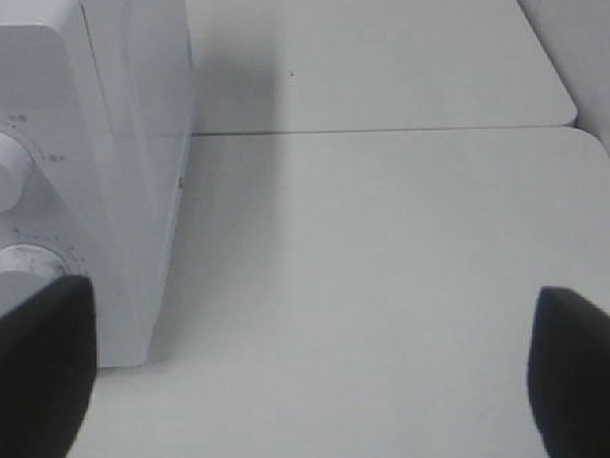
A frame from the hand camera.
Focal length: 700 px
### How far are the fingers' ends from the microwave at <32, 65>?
21.8cm in a straight line.

